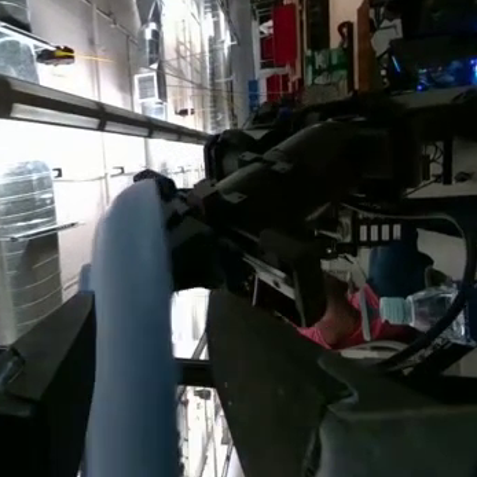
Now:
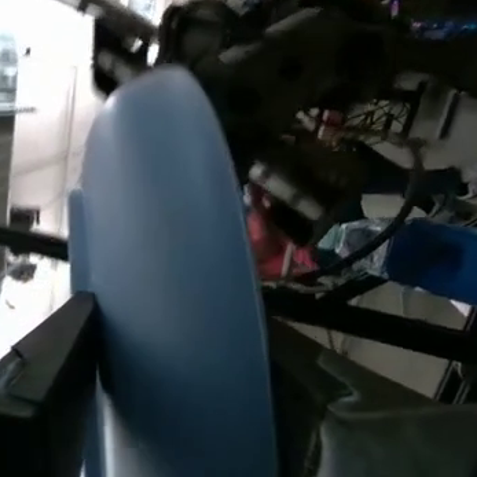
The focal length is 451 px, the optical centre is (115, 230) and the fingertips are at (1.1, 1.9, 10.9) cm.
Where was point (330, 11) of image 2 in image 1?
[338, 123]
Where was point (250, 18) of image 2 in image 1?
[270, 137]
